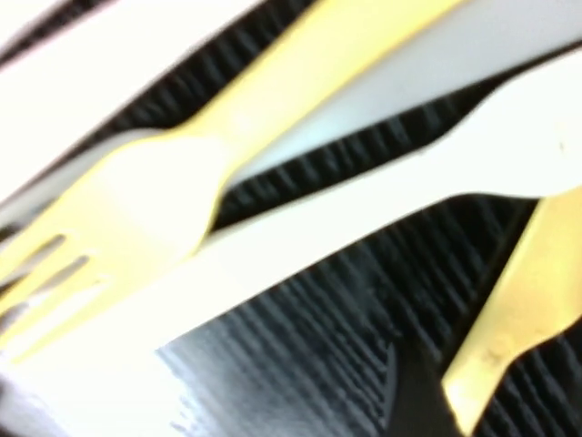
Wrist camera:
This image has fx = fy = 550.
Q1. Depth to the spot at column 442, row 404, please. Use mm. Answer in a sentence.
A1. Relative to the camera, the spot at column 442, row 404 sits at a depth of 89mm.

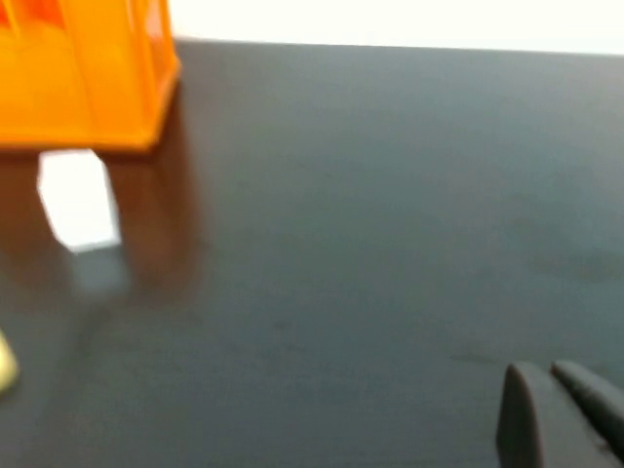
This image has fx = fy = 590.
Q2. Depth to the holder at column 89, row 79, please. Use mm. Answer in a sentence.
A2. Relative to the camera, the holder at column 89, row 79 sits at a depth of 363mm.

